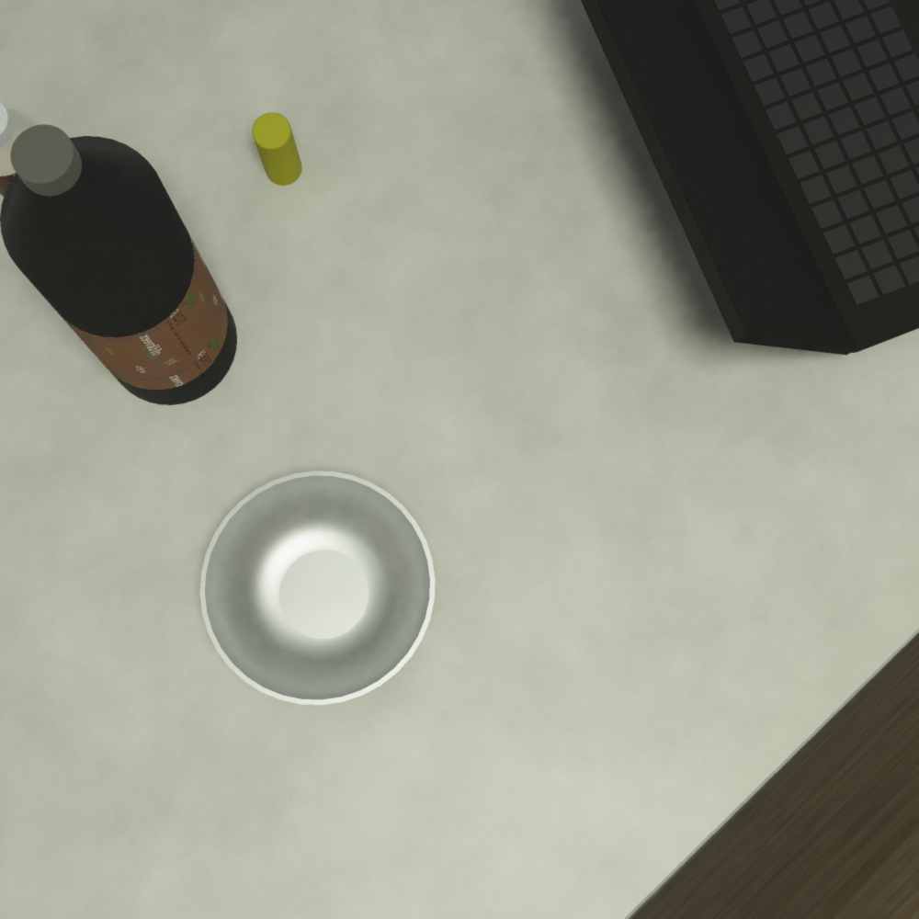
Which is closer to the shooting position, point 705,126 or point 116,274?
point 116,274

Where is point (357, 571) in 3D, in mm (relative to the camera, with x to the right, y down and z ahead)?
(-66, 72, 1008)

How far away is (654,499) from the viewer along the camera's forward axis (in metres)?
1.02

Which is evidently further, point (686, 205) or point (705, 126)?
point (705, 126)

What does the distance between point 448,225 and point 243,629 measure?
30.5 cm

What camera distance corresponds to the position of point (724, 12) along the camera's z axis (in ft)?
3.54

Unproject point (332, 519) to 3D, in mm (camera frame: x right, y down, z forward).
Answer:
(-82, 39, 1010)

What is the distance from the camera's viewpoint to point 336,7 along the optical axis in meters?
1.10

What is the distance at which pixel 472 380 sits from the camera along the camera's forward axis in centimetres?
103.8

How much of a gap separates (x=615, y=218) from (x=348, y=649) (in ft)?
1.12

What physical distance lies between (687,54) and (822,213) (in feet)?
0.46

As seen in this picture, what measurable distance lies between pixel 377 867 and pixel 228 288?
0.39m

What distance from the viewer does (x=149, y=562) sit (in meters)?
1.02

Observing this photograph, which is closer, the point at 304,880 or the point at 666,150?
the point at 666,150

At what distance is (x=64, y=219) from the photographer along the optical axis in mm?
773

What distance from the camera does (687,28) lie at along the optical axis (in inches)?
40.75

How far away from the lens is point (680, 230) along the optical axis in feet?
3.47

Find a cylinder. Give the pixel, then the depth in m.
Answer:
(277,148), 1.010 m
